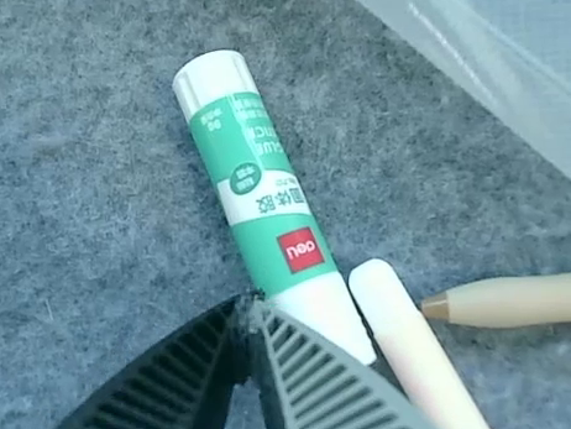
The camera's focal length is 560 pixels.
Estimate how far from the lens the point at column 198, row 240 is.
Around 14.3cm.
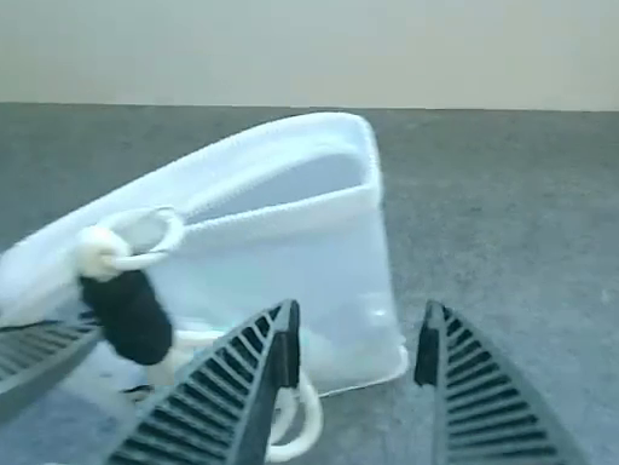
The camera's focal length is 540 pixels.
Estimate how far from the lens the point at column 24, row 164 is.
Around 52.7cm.
